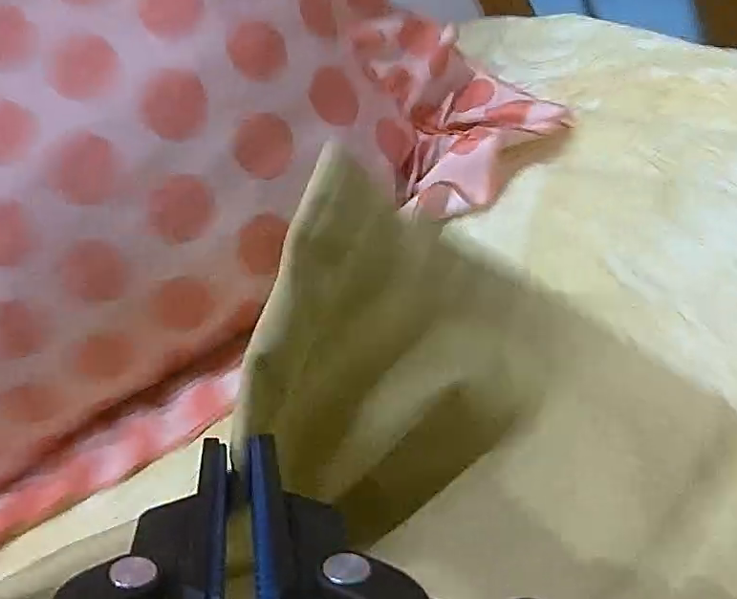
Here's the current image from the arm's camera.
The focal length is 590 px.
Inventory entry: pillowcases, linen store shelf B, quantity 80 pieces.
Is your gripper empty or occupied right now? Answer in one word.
Occupied
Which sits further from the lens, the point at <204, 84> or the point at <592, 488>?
The point at <204, 84>
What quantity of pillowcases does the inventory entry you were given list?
80 pieces
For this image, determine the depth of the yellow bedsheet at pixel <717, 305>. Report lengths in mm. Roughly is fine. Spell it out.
One hundred thirty-six millimetres
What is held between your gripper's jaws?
The yellow fabric
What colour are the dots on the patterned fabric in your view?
The dots are coral red.
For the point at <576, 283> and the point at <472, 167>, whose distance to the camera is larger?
The point at <472, 167>
